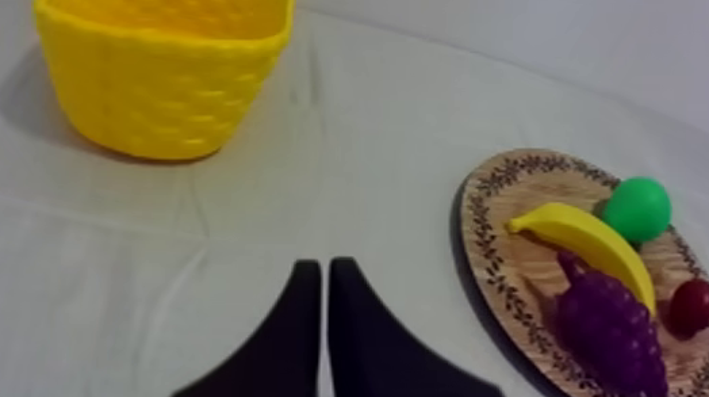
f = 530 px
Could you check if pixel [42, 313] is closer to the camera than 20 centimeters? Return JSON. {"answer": false}
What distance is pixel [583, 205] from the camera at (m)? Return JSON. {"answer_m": 0.527}
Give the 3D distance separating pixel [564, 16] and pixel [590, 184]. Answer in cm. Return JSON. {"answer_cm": 29.6}
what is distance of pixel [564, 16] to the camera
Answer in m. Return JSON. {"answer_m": 0.700}
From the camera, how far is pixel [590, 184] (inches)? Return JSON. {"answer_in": 21.7}
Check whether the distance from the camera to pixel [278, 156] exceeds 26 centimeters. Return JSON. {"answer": true}
